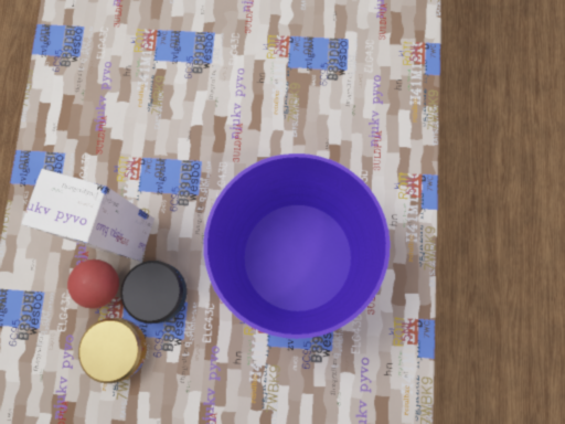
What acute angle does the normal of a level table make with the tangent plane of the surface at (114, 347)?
~90°
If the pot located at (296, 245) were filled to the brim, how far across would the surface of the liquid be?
~20 centimetres
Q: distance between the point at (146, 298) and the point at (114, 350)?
~8 centimetres
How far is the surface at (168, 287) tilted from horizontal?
~0°
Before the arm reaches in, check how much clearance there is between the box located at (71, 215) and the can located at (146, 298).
~1 centimetre
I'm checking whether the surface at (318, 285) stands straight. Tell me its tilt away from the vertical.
~90°
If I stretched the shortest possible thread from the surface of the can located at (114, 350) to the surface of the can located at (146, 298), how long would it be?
~1 centimetre
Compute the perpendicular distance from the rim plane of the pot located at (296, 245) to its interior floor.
~15 centimetres
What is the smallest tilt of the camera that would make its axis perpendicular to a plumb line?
~79°
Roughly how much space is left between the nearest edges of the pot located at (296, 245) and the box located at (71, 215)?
~11 centimetres
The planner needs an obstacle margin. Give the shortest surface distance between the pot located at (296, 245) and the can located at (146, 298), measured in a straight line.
~7 centimetres
